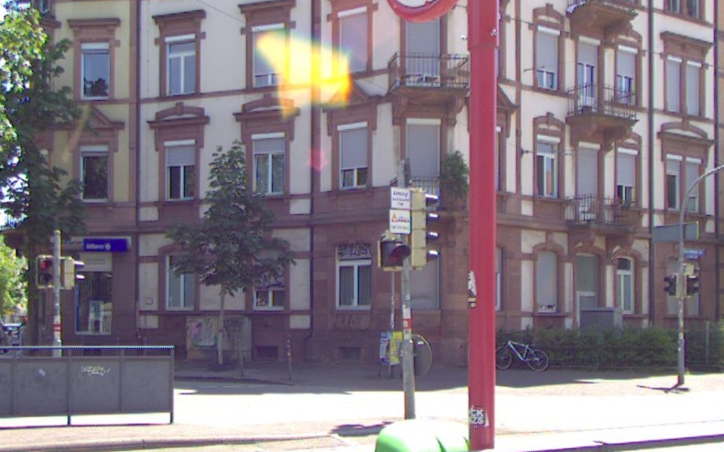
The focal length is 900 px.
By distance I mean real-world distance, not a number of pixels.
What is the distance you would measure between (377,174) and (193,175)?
682cm

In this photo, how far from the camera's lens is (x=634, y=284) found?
34232mm

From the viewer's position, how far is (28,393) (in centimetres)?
1100

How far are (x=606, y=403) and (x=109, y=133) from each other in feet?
71.4

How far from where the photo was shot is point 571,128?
32446 millimetres

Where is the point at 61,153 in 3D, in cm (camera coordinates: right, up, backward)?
(-1083, 254, -3187)

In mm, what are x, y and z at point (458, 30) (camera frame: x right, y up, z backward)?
(264, 524, -2635)

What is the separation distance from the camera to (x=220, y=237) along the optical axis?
25.3 meters

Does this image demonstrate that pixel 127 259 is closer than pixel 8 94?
No

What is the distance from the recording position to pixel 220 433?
10.5m

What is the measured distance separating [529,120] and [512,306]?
6144 mm

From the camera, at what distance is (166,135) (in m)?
31.7

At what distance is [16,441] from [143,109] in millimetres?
24161

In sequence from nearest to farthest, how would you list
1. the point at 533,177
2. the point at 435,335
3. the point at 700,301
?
the point at 435,335 < the point at 533,177 < the point at 700,301

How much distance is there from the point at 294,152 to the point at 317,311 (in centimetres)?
519

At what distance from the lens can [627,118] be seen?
34.6 metres

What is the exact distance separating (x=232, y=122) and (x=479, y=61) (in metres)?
29.0

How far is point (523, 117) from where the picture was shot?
103 ft

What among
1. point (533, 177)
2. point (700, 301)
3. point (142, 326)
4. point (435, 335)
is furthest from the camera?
point (700, 301)

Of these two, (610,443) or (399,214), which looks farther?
(399,214)

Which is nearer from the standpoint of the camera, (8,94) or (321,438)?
(321,438)

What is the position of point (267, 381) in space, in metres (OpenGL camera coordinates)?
(-2.26, -3.54, -21.13)

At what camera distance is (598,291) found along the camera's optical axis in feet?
108
